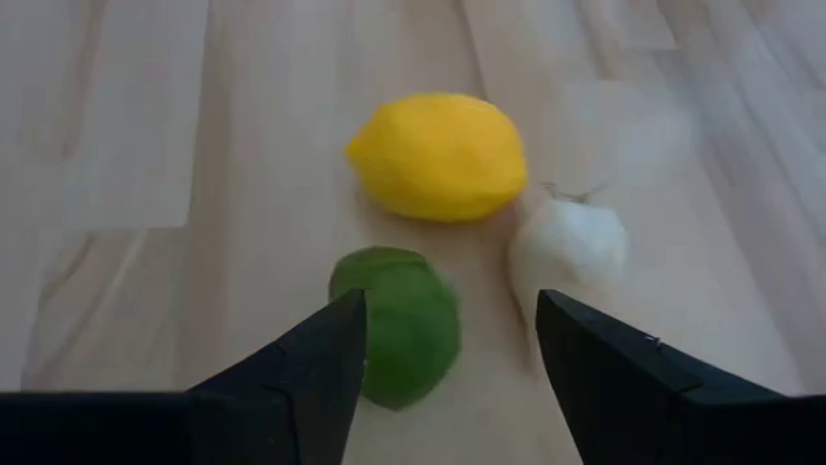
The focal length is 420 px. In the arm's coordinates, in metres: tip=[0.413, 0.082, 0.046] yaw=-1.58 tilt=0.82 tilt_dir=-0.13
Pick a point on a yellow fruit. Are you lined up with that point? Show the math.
Yellow fruit: at (439, 155)
Going straight down, the gripper lands at: (441, 330)
Offset right in the image ≈ -0.002 m
Offset up in the image ≈ 0.058 m
Image right, in the arm's axes = (cos(yaw), sin(yaw)) = (cos(-1.58), sin(-1.58)) = (-0.009, -1.000)
Image up, in the arm's axes = (-sin(yaw), cos(yaw)) = (1.000, -0.009)
Move = offset right × image right + offset up × image up = -0.002 × (-0.009, -1.000) + 0.058 × (1.000, -0.009) = (0.058, 0.001) m
Target = tip + move = (0.413, 0.082) + (0.058, 0.001) = (0.471, 0.083) m
Distance to move = √(0.058² + 0.001²) = 0.058 m
Lined up (within 0.02 m)? 0.058 ≥ 0.02, so no
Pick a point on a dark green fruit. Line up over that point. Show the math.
Dark green fruit: at (402, 324)
Going straight down, the gripper lands at: (441, 330)
Offset right in the image ≈ -0.013 m
Offset up in the image ≈ 0.001 m
Image right, in the arm's axes = (cos(yaw), sin(yaw)) = (cos(-1.58), sin(-1.58)) = (-0.009, -1.000)
Image up, in the arm's axes = (-sin(yaw), cos(yaw)) = (1.000, -0.009)
Move = offset right × image right + offset up × image up = -0.013 × (-0.009, -1.000) + 0.001 × (1.000, -0.009) = (0.001, 0.013) m
Target = tip + move = (0.413, 0.082) + (0.001, 0.013) = (0.414, 0.095) m
Distance to move = √(0.001² + 0.013²) = 0.013 m
Lined up before the move (within 0.02 m)? 0.013 < 0.02, so yes
